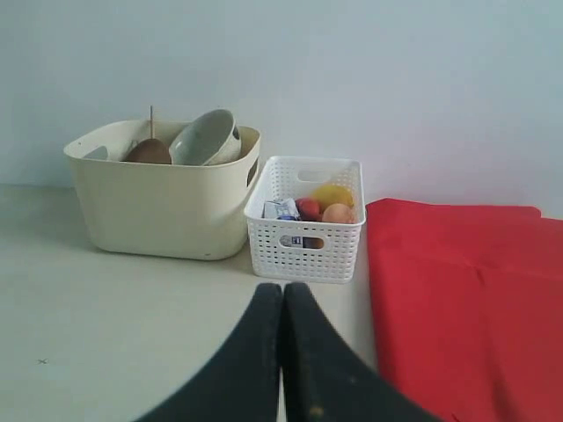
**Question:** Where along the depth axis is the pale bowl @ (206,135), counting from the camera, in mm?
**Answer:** Roughly 634 mm

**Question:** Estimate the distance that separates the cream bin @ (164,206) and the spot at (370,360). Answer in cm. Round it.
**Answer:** Roughly 30 cm

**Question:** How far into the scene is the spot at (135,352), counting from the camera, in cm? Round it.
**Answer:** Roughly 44 cm

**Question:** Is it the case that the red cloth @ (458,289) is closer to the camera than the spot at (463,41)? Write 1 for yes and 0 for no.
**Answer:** 1

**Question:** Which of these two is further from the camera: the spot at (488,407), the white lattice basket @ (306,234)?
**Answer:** The white lattice basket @ (306,234)

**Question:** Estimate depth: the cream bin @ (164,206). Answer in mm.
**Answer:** Roughly 544 mm

